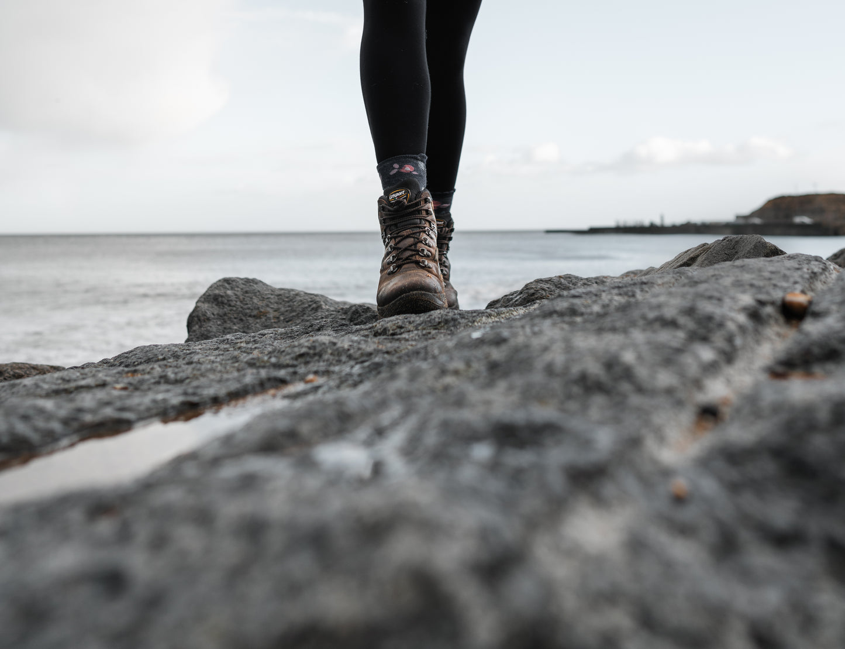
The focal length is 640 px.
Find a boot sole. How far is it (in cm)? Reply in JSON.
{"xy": [413, 304], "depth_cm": 92.1}
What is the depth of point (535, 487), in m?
0.380
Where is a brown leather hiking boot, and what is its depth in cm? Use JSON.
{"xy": [409, 253], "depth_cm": 95.2}
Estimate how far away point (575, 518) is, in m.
0.370
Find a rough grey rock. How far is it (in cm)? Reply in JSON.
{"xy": [265, 309], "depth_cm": 149.3}
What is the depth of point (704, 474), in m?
0.397
